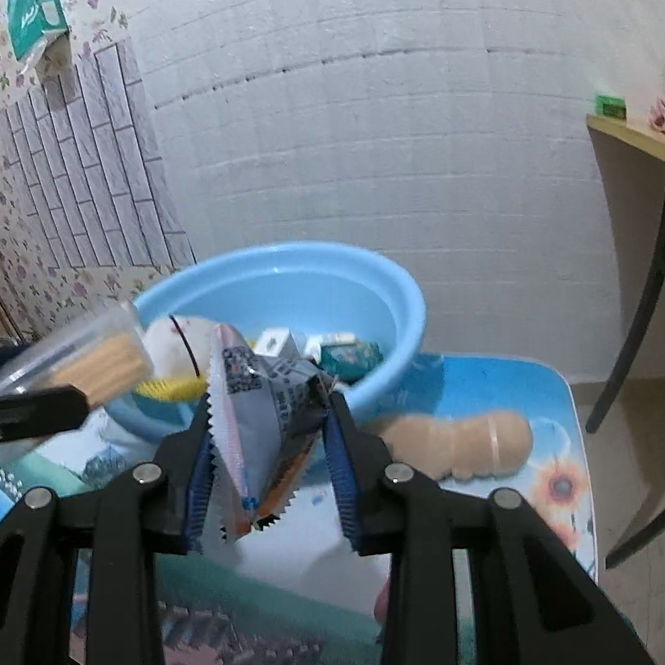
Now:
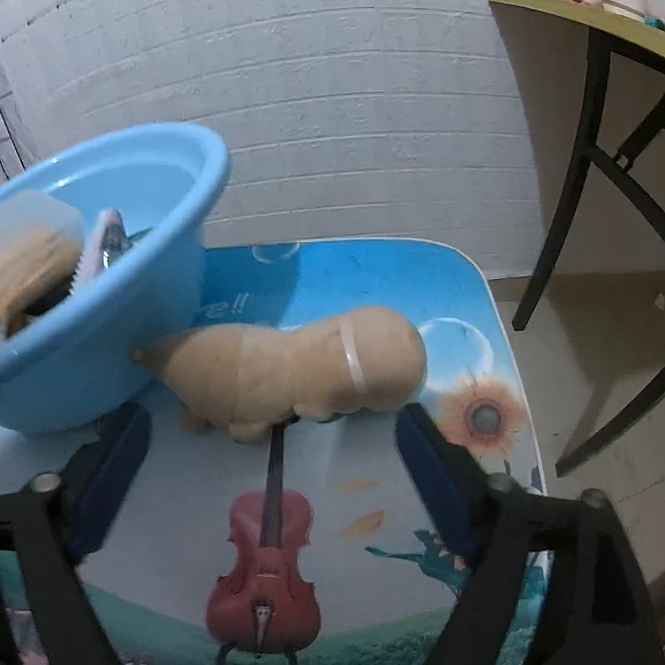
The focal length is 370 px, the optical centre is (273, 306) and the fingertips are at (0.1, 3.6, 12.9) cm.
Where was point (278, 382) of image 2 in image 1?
[449, 452]
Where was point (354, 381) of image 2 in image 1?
[493, 456]
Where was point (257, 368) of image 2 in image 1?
[438, 442]
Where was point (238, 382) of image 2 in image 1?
[427, 450]
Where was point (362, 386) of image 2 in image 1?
[497, 460]
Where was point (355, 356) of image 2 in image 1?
[495, 439]
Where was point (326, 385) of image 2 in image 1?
[476, 456]
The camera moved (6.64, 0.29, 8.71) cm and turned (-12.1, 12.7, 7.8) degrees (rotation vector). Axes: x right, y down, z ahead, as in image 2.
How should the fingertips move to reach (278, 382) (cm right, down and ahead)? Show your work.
In image 1: (449, 452)
Lens distortion: too large to triangulate
Depth: about 14.3 cm
Right of the camera = (x - centre x) * depth / focal length = (278 - 273) * 14.3 / 370 = 0.2 cm
Down from the camera = (y - centre y) * depth / focal length = (382 - 306) * 14.3 / 370 = 2.9 cm
Offset = (right, down, depth) - fingertips = (0.2, 2.9, 14.3) - (0.1, 3.6, 12.9) = (0.1, -0.7, 1.4) cm
Between the fingers? no
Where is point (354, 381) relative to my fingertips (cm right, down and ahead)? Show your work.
In image 1: (493, 456)
Lens distortion: too large to triangulate
Depth: about 13.7 cm
Right of the camera: about 3.1 cm
Down from the camera: about 2.9 cm
Offset = (right, down, depth) - fingertips = (3.1, 2.9, 13.7) - (0.1, 3.6, 12.9) = (3.0, -0.7, 0.8) cm
Between the fingers? maybe
